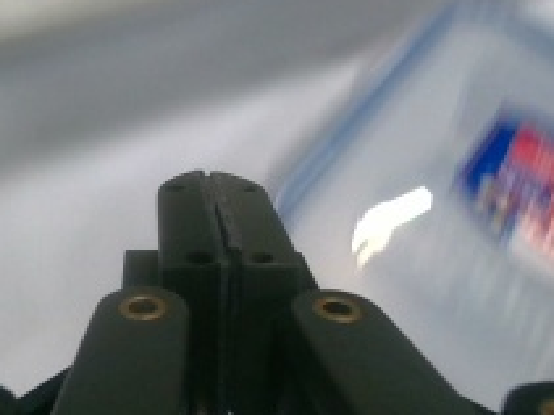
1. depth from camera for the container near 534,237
20.4 cm
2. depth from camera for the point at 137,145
17.5 cm
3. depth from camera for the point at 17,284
13.9 cm
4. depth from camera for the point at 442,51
24.5 cm
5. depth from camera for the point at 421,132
21.6 cm
